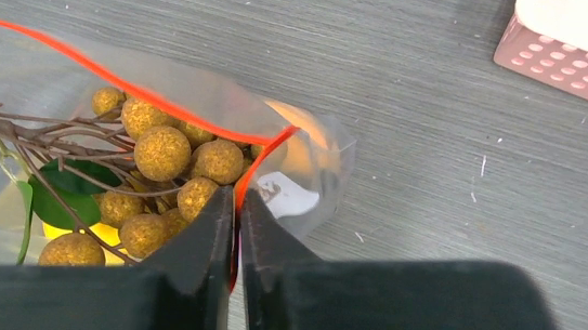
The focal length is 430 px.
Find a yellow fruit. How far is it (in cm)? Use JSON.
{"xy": [162, 149], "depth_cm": 18.0}
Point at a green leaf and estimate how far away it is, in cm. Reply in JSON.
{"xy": [80, 200], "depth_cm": 19.2}
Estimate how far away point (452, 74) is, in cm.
35.6
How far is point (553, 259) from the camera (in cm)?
31.7
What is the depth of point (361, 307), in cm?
3.5
